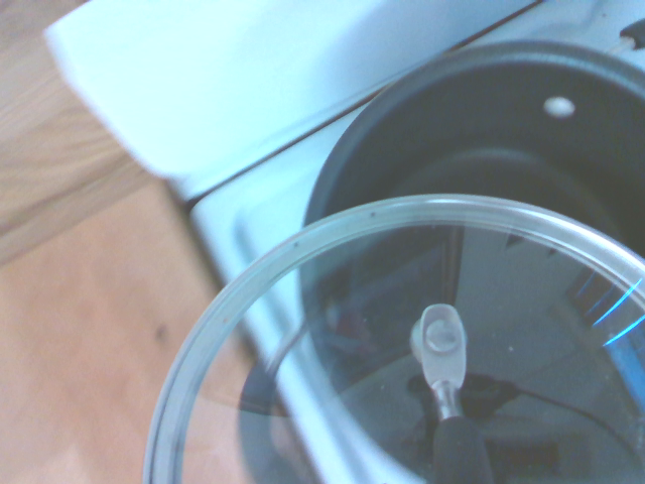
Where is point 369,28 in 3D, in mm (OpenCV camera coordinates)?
(22, -98, 291)

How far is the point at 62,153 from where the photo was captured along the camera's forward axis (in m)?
0.328

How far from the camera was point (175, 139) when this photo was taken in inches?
11.35

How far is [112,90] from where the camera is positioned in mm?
253

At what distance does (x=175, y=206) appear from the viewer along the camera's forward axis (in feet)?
1.072

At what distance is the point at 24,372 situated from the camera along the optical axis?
32.1 centimetres

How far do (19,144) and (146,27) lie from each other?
0.442 feet

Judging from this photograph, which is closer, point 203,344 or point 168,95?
point 203,344

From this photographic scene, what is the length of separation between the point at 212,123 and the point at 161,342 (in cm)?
11.4

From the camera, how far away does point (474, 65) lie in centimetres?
24.3

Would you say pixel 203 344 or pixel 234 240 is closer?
pixel 203 344

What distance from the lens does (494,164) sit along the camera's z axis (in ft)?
1.012

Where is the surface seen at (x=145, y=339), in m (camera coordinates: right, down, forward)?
(-0.091, 0.053, 0.315)

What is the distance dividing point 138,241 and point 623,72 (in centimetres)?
23.5

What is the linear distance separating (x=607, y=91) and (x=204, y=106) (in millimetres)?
170

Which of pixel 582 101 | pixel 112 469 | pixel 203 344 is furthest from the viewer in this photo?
pixel 112 469

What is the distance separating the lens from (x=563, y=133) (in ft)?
0.912

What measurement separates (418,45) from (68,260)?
21.5 centimetres

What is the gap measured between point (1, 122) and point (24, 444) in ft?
0.554

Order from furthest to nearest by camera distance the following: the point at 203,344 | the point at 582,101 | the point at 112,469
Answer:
1. the point at 112,469
2. the point at 582,101
3. the point at 203,344

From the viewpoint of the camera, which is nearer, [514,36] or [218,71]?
[218,71]

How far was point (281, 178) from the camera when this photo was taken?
0.337 metres

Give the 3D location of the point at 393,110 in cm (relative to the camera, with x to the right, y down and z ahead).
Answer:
(2.8, -5.2, 25.0)
